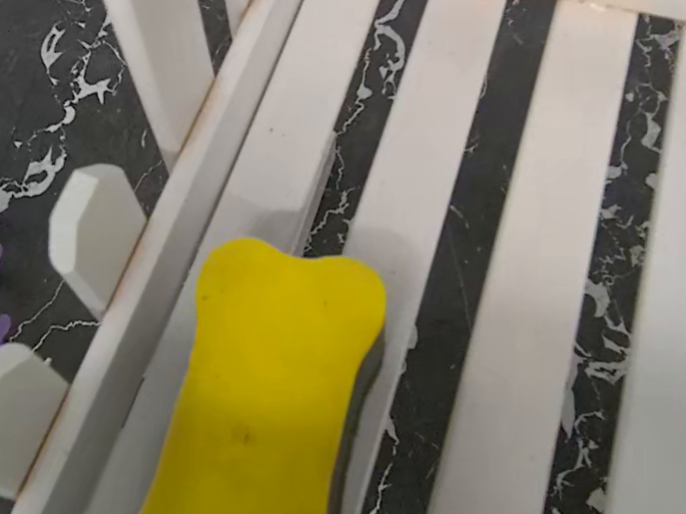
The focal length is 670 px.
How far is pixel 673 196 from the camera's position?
0.529 feet

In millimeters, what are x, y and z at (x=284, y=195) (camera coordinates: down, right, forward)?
(-14, -15, 159)

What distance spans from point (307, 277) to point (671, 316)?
77 mm

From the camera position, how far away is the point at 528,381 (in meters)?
0.14

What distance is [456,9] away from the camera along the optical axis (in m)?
0.18

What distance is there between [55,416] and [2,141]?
0.26 m

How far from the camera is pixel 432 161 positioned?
6.47 inches

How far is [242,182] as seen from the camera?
16.0 centimetres

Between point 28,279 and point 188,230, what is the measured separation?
0.19 meters

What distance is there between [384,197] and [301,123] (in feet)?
0.09

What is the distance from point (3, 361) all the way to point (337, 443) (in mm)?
61

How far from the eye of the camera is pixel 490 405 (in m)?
0.14

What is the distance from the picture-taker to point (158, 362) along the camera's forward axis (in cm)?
14.4

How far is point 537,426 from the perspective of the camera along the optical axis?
0.14m

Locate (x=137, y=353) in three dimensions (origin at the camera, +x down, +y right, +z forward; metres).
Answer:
(0.019, -0.044, 0.137)

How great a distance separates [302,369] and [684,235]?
9.0cm

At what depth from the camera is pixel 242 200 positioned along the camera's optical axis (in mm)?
158

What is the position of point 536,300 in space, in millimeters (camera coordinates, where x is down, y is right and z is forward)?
(9, 40, 151)
